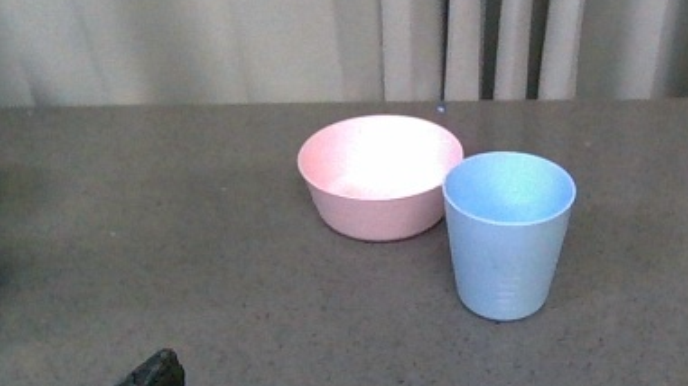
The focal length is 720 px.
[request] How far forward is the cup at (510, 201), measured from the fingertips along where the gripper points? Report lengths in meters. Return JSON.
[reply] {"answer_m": 0.323}
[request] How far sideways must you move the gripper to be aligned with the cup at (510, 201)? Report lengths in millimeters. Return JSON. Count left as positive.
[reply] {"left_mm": -49}
